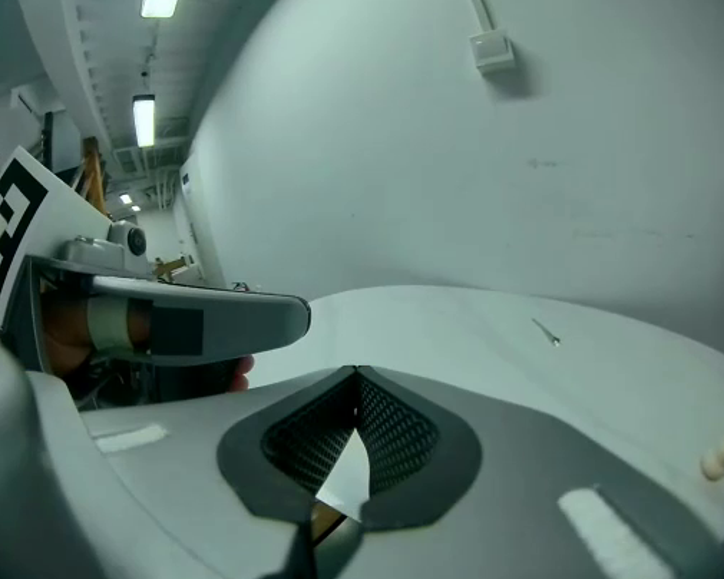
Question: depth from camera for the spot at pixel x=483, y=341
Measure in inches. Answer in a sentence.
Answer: The distance from the camera to the spot at pixel x=483, y=341 is 14.4 inches.

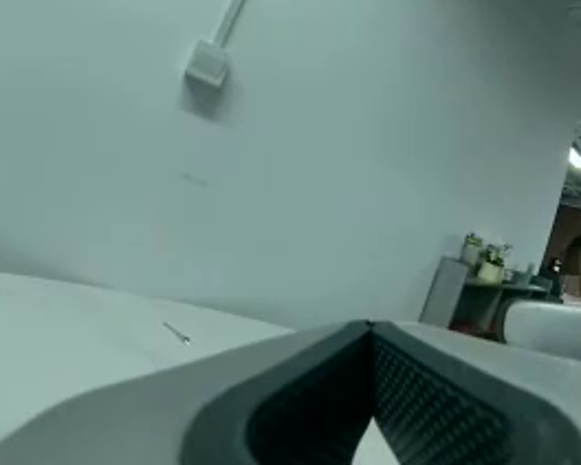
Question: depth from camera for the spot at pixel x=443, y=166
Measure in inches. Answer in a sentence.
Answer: The distance from the camera to the spot at pixel x=443, y=166 is 42.6 inches.

